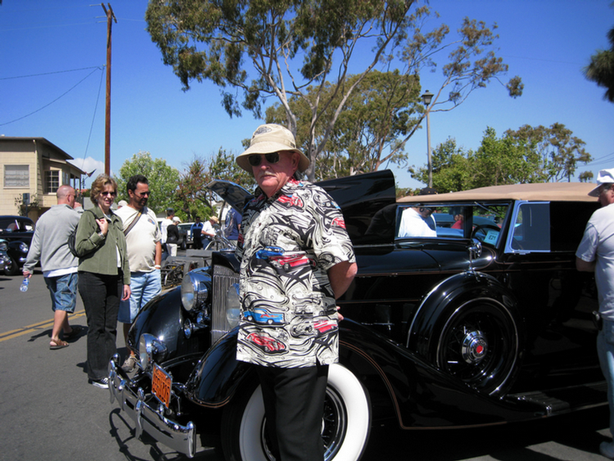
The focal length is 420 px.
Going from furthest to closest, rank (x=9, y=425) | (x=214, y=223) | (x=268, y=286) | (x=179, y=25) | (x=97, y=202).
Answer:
1. (x=179, y=25)
2. (x=214, y=223)
3. (x=97, y=202)
4. (x=9, y=425)
5. (x=268, y=286)

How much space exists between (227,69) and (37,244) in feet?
40.0

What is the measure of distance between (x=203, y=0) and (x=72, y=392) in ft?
44.1

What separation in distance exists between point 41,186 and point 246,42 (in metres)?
22.5

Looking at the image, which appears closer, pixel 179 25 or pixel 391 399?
pixel 391 399

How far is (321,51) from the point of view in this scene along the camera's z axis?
14.3m

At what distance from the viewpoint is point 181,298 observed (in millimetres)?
3084

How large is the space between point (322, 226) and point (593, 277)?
2857mm

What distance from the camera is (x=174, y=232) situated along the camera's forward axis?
12281 millimetres

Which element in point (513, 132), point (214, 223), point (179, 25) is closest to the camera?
point (214, 223)

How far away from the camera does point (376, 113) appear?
2278cm

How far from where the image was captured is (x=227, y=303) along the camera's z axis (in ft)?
8.79

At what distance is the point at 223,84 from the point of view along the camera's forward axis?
1564 cm

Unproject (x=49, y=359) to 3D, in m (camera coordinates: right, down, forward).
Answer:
(-2.81, 1.41, 4.63)

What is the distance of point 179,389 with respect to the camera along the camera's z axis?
221 centimetres

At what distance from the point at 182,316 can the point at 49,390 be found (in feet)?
5.82

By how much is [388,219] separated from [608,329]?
154 cm

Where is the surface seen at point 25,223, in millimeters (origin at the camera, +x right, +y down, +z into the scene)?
(-8490, -198, 12812)

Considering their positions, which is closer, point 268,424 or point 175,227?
point 268,424

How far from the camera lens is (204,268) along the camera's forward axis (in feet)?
11.3

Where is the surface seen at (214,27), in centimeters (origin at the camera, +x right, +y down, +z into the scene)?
(-308, -673, 1407)

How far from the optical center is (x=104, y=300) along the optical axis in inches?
145
